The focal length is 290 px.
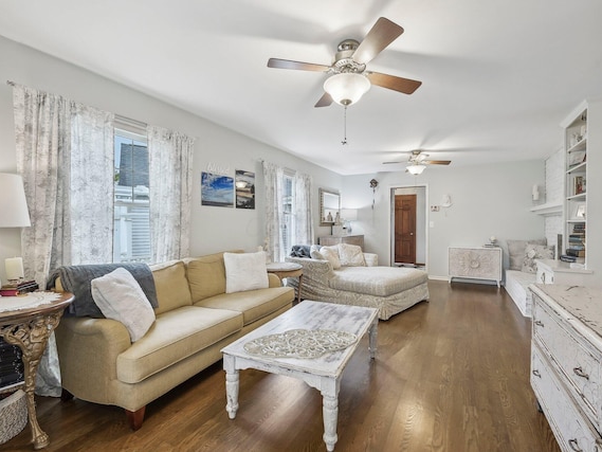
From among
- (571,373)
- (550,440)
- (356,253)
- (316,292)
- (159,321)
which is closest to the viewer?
(571,373)

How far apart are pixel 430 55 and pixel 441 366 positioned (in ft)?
8.15

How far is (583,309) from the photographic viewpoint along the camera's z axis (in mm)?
1351

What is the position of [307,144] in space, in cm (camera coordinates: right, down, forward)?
(11, -126, 453)

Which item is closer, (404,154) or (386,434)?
(386,434)

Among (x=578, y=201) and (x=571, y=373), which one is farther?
(x=578, y=201)

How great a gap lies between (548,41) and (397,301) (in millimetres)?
2991

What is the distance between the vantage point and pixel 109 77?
258cm

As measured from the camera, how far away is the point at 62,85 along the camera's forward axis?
2330mm

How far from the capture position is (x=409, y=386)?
2.18 meters

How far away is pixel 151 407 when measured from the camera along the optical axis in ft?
6.66

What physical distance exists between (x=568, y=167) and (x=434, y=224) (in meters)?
3.13

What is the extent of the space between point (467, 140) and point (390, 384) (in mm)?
3568

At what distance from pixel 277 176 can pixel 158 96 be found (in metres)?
2.10

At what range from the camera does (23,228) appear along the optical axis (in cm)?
206

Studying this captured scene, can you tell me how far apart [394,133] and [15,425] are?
4345 millimetres

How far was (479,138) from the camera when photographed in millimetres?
4050

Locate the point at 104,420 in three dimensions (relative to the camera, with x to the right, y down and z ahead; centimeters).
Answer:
(-123, 122, 188)

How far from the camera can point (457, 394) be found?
207 cm

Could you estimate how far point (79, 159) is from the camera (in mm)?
2375

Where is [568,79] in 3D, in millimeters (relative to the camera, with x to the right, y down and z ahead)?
(2244, -1223, 2363)

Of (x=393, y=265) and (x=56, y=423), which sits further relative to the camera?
(x=393, y=265)

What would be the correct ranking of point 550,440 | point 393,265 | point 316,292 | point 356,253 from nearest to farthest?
point 550,440 < point 316,292 < point 356,253 < point 393,265
